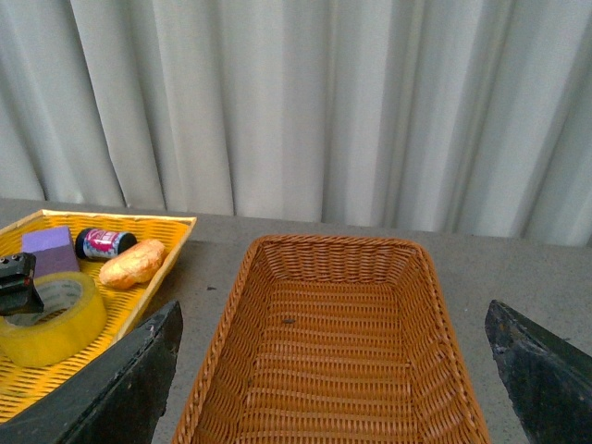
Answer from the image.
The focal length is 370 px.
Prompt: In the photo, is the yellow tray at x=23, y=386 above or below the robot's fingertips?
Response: below

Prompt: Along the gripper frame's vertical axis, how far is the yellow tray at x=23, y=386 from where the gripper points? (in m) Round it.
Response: 0.27 m down

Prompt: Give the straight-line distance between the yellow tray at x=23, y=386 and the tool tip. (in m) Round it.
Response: 0.44 m

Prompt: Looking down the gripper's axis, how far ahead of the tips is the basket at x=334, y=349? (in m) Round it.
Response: 0.22 m

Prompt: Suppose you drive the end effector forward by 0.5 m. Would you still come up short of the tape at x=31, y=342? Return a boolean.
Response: false

